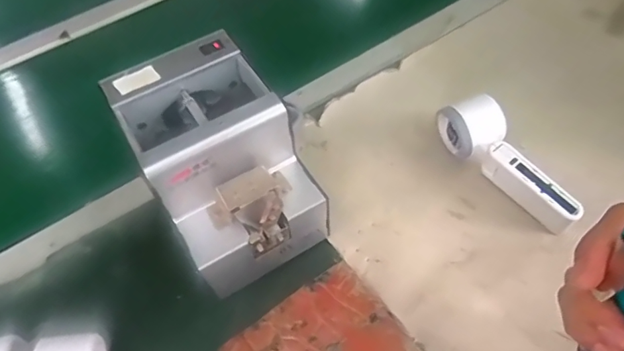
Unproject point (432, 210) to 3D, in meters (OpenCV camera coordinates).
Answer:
(0.124, 0.036, 0.474)

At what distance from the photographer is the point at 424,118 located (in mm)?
533

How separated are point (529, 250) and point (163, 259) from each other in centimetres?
35.1

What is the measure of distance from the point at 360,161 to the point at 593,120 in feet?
0.885

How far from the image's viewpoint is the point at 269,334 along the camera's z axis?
14.72 inches

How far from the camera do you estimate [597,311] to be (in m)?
0.243

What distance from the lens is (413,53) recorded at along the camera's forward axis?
0.572 metres

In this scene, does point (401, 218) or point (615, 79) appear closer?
point (401, 218)

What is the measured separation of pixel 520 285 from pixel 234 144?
11.23 inches

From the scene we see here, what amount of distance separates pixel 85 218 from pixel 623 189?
574mm

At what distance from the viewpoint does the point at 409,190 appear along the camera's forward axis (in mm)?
489

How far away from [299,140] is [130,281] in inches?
9.12

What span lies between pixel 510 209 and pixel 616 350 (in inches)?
8.99

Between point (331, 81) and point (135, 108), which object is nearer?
point (135, 108)

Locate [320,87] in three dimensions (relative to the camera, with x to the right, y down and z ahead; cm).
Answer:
(1.1, -11.1, 58.2)

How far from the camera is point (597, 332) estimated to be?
0.248 meters

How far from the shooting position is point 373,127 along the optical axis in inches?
21.01

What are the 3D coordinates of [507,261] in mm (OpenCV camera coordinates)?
(183, 81, 433)

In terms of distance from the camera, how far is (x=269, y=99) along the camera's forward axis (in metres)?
0.371

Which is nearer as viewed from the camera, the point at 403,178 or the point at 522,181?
the point at 522,181

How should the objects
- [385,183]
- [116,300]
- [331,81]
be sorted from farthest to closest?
[331,81], [385,183], [116,300]

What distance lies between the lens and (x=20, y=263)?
471 mm

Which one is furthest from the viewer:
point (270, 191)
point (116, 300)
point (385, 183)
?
point (385, 183)
